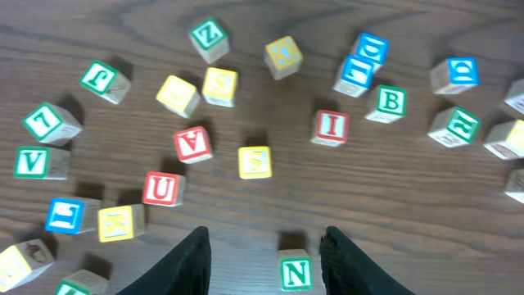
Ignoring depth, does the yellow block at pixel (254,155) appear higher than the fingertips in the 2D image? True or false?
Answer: True
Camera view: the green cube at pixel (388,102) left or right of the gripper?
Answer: Right
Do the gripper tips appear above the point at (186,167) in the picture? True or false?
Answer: False
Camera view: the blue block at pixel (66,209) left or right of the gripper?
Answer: Left
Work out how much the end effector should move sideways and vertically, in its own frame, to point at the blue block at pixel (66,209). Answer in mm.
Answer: Left by 184 millimeters, down by 88 millimeters
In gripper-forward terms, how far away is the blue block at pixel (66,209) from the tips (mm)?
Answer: About 124 millimeters
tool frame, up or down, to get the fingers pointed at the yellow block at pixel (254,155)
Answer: Down
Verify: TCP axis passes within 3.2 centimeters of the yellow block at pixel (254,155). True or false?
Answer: False
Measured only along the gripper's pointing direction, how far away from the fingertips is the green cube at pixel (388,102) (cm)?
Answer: About 19.7 centimeters
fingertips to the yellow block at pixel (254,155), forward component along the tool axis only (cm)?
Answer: About 16.0 centimeters
